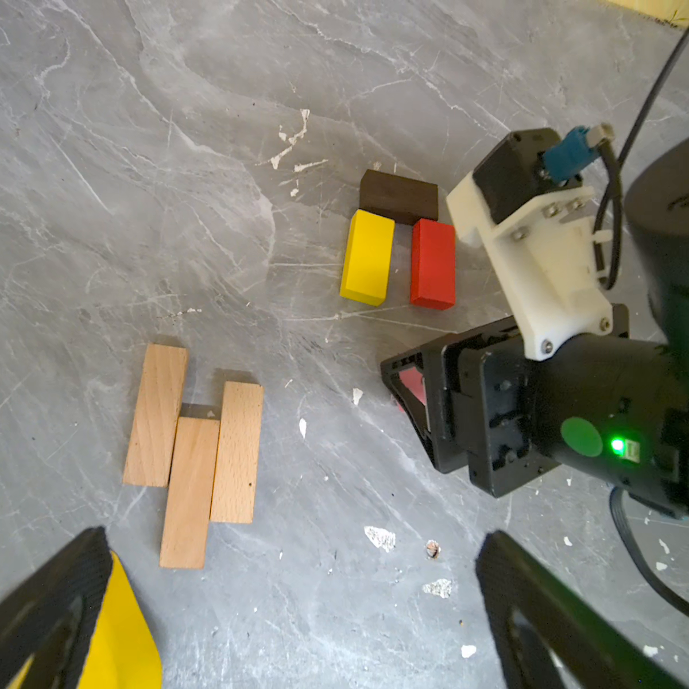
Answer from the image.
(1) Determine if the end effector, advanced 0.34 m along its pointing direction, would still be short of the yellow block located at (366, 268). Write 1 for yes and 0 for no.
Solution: 0
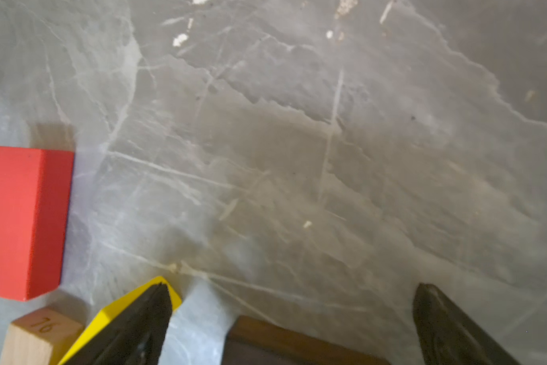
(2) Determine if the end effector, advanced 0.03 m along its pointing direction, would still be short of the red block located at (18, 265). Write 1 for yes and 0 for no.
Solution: 0
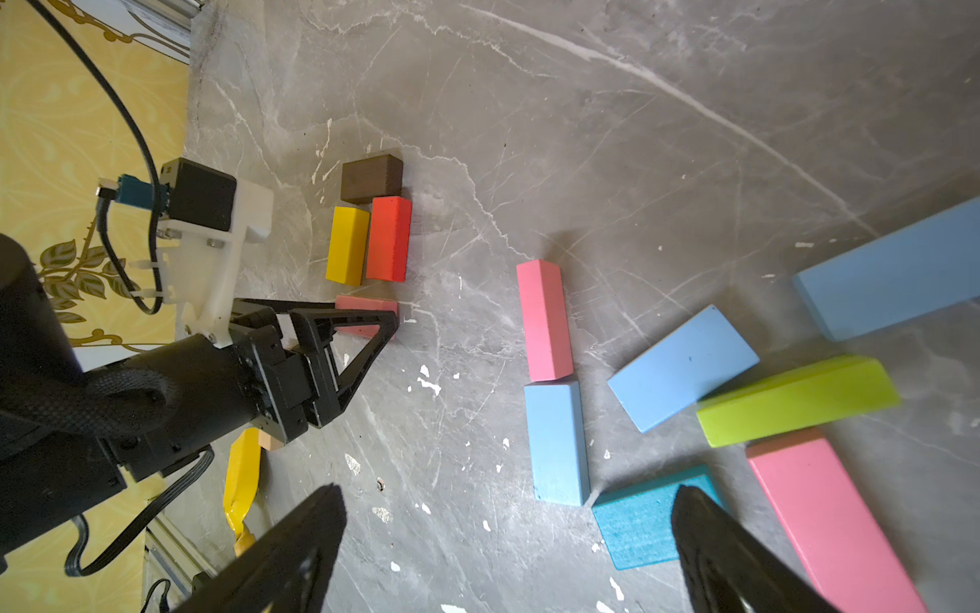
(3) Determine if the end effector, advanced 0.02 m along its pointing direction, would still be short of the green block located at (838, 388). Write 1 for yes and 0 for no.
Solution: 1
